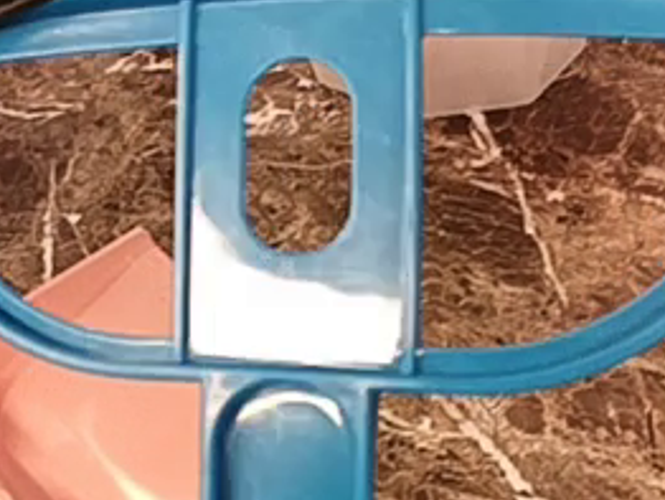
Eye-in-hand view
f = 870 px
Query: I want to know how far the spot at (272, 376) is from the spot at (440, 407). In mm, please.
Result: 254
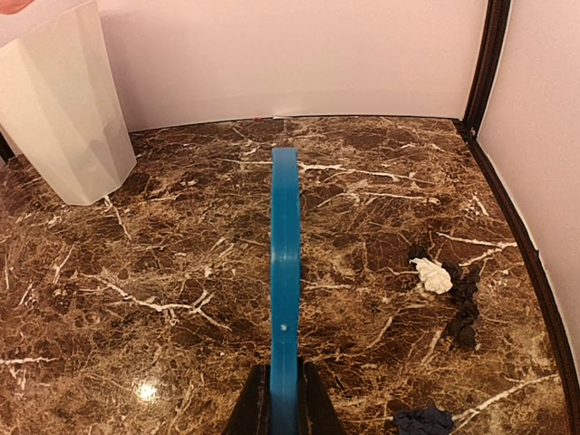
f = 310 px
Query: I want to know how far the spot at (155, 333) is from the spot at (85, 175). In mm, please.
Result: 272
